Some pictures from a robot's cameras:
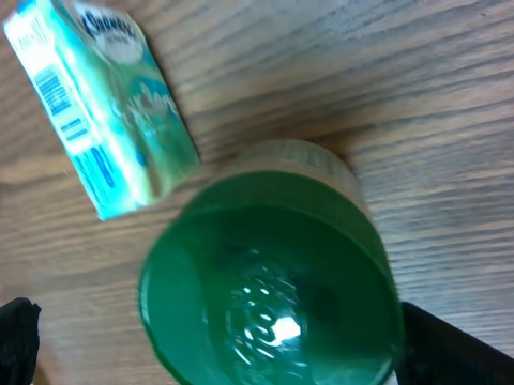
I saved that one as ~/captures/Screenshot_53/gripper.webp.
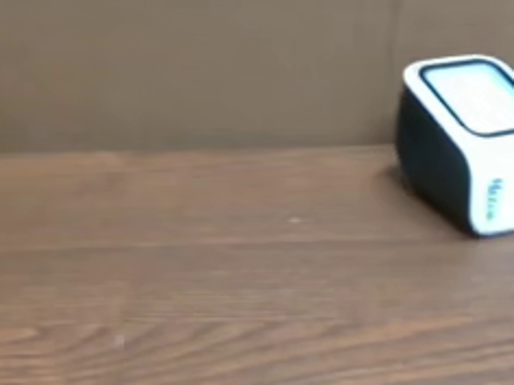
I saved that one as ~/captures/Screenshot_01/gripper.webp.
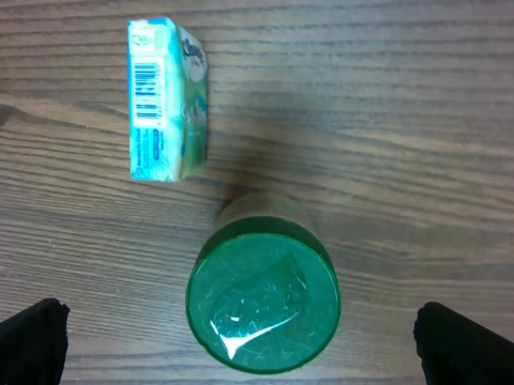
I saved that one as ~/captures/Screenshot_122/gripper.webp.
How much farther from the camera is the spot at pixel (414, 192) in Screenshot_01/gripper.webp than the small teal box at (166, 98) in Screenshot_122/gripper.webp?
39.5 cm
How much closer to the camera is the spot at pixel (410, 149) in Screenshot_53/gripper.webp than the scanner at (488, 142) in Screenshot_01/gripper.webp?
33.1 cm
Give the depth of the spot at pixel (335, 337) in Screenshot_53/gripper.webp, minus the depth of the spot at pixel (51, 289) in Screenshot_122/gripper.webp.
-15.9 cm
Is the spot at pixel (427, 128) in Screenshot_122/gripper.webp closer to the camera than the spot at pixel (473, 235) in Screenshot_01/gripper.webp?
yep
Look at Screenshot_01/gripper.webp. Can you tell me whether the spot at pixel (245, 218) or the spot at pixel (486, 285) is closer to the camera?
the spot at pixel (486, 285)
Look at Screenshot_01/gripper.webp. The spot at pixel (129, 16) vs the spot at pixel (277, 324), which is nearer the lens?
the spot at pixel (277, 324)
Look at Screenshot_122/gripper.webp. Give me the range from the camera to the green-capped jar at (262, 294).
14.2 cm
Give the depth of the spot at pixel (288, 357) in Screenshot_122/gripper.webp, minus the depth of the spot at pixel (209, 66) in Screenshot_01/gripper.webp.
-46.3 cm
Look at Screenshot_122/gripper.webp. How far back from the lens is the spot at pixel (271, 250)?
13.8 cm
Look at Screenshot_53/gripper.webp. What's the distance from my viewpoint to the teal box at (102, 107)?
11.0 cm
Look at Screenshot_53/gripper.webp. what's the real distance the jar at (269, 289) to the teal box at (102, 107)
8.0 cm
